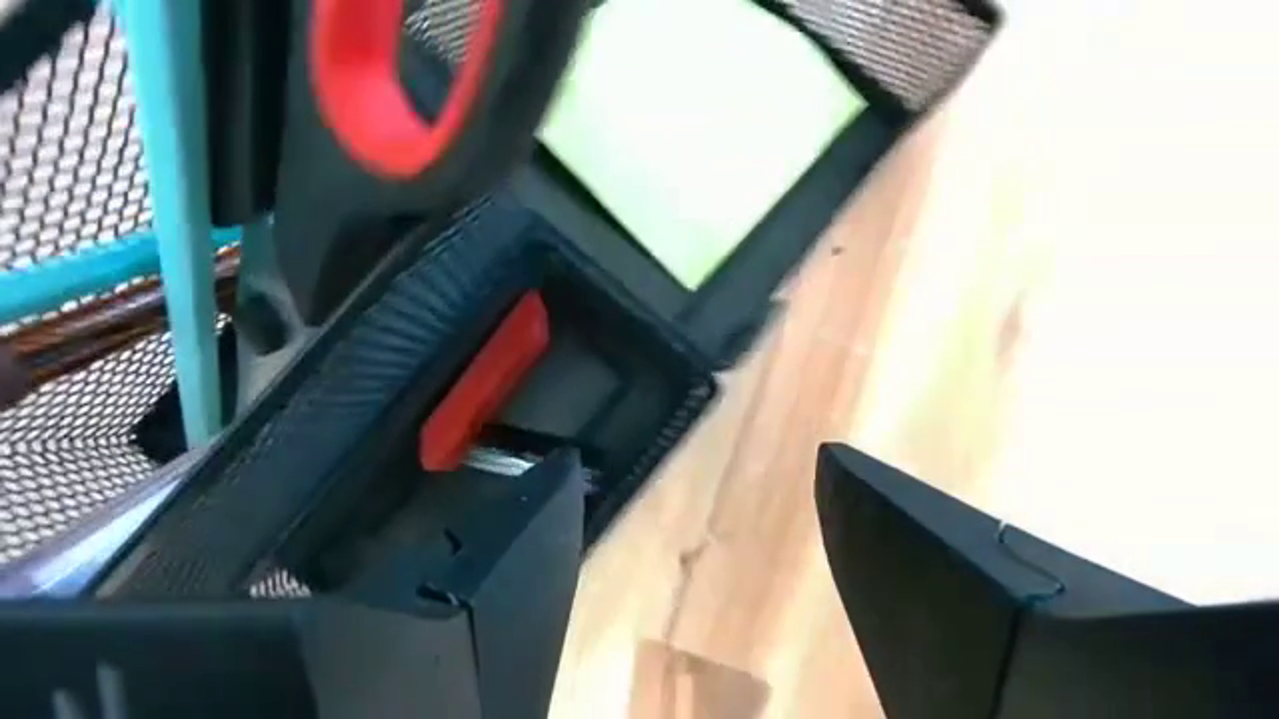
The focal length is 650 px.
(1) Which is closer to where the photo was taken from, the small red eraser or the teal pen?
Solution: the teal pen
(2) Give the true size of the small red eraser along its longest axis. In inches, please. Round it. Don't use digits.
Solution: two inches
